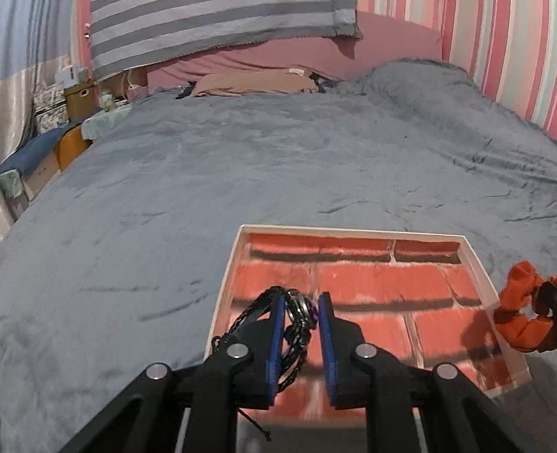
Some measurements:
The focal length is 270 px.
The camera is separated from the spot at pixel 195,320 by 27.4cm.
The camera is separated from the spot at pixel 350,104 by 103.6cm.
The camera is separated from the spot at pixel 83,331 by 24.6cm.
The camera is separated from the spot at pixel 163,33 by 119.0cm.
